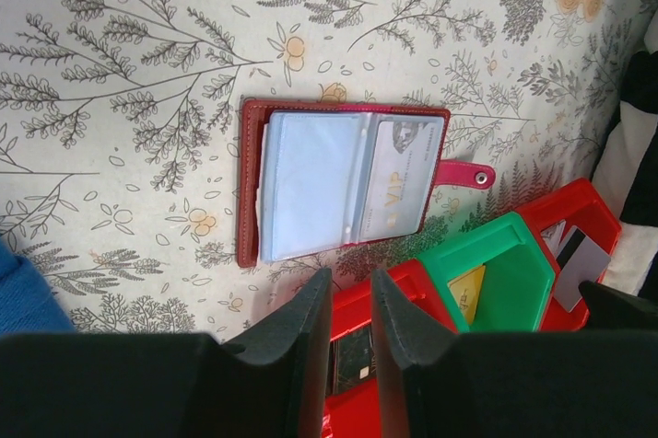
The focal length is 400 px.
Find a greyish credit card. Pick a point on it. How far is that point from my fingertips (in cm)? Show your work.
Where the fingertips would meet: at (352, 271), depth: about 14.9 cm
Greyish credit card: at (406, 138), depth: about 27.5 cm
Forward = object depth - fingertip depth = 27.5 - 14.9 = 12.6 cm
Right of the fingertips: about 3.6 cm
Down from the fingertips: about -7.6 cm
Distance = sqrt(forward^2 + right^2 + down^2) = sqrt(12.6^2 + 3.6^2 + (-7.6)^2) = 15.1 cm
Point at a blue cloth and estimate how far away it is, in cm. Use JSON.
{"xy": [10, 302], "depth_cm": 16.0}
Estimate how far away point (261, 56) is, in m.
0.20
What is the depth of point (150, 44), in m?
0.17
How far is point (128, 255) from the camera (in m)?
0.21
